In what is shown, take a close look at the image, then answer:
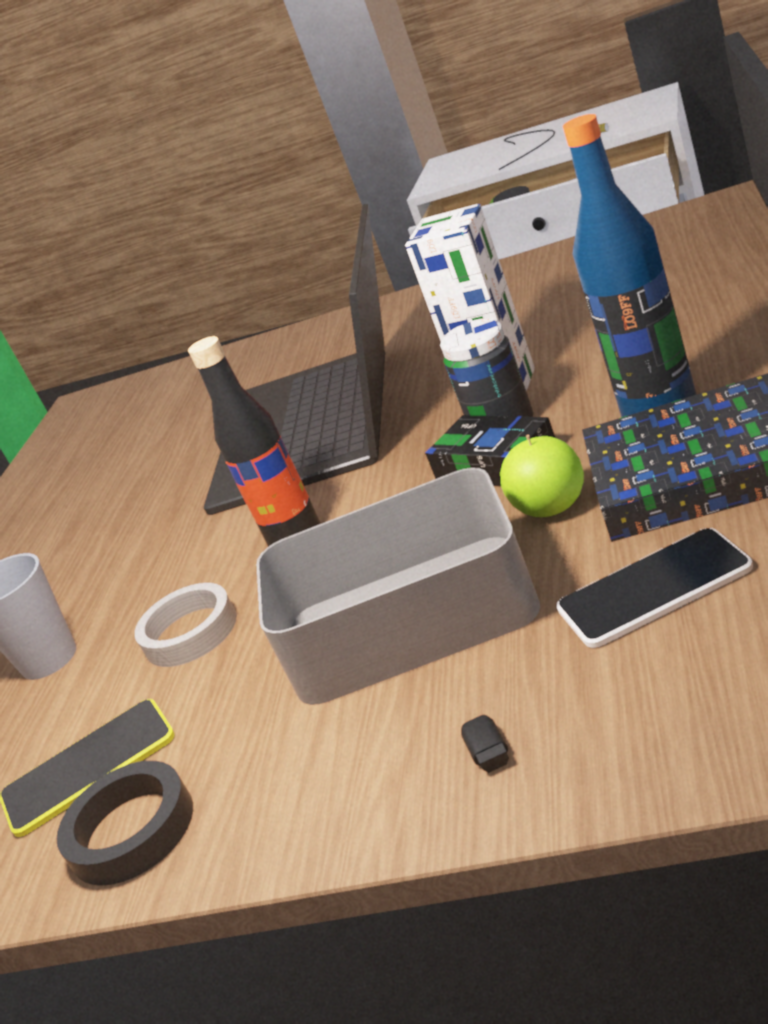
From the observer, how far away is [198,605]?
1176 millimetres

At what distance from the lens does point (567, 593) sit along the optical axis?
984mm

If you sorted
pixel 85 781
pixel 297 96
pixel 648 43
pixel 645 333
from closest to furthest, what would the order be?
pixel 85 781
pixel 645 333
pixel 648 43
pixel 297 96

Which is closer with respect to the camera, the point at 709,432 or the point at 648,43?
the point at 709,432

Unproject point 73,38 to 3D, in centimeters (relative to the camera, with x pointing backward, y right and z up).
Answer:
(-386.9, -101.6, 154.9)

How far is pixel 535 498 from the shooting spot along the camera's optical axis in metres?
1.06

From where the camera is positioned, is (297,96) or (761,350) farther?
(297,96)

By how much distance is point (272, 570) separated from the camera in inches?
42.15

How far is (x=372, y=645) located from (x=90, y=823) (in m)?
0.27

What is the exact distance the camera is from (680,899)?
1667 mm

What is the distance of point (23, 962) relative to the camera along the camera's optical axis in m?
0.88

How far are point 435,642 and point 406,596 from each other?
52 mm

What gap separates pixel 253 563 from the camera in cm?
121.8

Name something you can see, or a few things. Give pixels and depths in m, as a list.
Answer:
- box (483, 443): 1.175 m

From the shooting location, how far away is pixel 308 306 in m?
4.25

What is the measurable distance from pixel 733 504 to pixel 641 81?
6.454 feet

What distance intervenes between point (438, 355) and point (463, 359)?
297mm

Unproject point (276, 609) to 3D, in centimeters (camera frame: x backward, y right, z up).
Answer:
(-104.7, -9.5, -8.6)
